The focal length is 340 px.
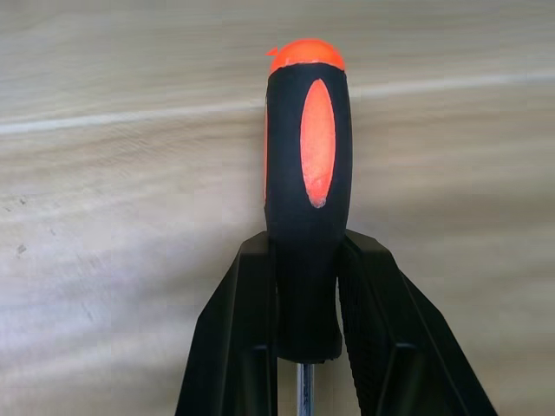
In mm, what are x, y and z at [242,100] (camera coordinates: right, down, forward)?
(-13, -42, 131)

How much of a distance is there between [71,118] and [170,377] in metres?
0.099

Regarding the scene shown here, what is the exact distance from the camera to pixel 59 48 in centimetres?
13.2

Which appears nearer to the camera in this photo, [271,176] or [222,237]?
[271,176]

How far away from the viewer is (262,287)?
69mm

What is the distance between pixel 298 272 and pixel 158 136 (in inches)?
3.00

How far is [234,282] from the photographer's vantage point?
0.235 feet

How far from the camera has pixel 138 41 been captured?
13.4 cm

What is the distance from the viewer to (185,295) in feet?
0.375

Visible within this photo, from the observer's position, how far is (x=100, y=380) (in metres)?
0.108

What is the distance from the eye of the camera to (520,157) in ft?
0.439

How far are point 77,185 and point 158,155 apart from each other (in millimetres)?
30

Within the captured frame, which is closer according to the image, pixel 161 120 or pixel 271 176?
pixel 271 176

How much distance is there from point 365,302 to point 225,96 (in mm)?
95

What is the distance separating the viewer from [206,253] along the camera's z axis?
0.118 meters

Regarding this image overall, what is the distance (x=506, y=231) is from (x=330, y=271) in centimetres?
8.2

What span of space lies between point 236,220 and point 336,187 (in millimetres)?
46

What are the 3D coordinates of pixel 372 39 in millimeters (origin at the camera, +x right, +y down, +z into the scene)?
(39, -70, 139)

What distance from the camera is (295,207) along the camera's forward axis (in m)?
0.087

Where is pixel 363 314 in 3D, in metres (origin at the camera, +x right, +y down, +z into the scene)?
(0.018, 0.022, 0.070)
